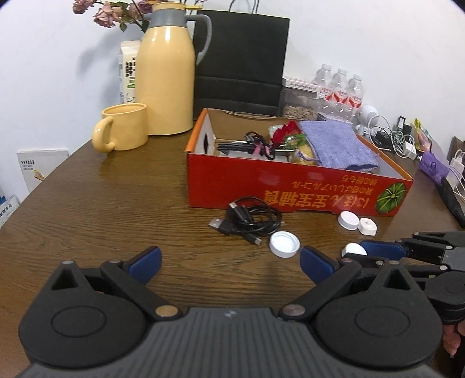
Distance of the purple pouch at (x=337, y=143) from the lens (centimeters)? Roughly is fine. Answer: About 30 centimeters from the camera.
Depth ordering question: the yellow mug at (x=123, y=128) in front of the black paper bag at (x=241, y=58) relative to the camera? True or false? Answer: True.
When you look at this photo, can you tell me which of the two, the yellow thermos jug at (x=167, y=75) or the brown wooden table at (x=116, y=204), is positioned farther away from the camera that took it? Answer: It would be the yellow thermos jug.
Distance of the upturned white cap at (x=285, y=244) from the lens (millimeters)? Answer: It's roughly 210 millimeters from the lens.
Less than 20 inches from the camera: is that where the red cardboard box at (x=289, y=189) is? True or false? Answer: True.
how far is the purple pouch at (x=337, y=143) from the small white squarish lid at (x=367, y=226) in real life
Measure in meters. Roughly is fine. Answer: Around 0.14 meters, point to point.
